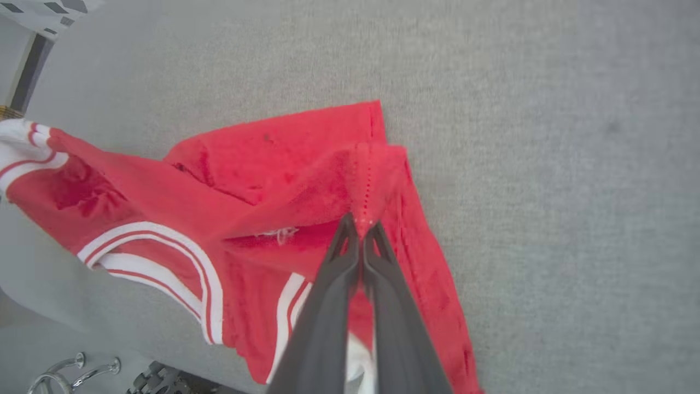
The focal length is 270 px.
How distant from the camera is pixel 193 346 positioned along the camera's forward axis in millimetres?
228

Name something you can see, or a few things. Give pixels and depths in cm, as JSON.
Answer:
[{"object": "small white logo", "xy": [280, 235], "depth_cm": 17.9}]

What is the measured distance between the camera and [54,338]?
3.077 feet

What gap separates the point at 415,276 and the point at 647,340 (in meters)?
0.117

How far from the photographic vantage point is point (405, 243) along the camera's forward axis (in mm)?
154

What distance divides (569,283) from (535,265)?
0.018 meters

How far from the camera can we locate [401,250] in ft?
0.500

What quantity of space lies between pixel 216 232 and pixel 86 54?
40.2cm

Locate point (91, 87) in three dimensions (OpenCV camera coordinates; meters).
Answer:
(-0.334, -0.139, 0.332)

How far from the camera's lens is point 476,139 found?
0.163 meters

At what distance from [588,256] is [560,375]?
65 millimetres

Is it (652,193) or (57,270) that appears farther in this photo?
(57,270)

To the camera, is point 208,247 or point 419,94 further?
point 208,247

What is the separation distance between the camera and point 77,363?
0.847 metres

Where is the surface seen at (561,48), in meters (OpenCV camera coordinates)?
(0.125, -0.087, 0.156)

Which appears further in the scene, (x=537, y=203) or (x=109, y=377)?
(x=109, y=377)

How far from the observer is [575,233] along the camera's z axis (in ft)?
0.459

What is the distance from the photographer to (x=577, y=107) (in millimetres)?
148
